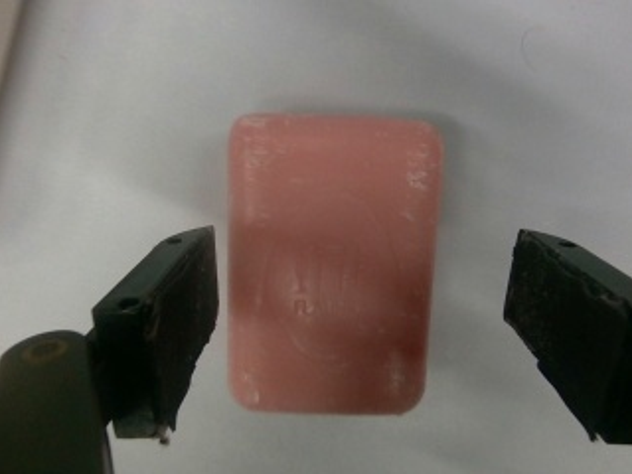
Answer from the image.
Operator: To pick up the pink soap bar, how wide is it across, in inches? Just the number.
Robot: 2.0
Operator: depth of the pink soap bar
[inches] Just the number.
Robot: 4.0
Operator: Quick question, how long is the pink soap bar, in inches? Just the number.
Robot: 2.9
